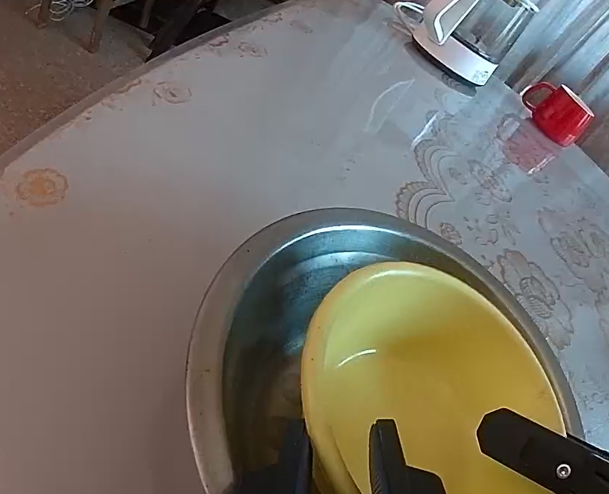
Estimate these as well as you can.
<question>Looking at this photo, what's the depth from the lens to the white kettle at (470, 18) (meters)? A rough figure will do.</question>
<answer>0.55 meters</answer>
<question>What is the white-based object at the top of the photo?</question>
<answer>an electric kettle</answer>
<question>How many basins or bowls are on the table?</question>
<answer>Two</answer>
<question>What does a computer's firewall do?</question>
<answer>filters network traffic</answer>
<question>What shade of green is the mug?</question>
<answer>Red</answer>
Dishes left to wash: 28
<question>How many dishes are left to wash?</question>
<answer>There are 28 dishes left to wash.</answer>
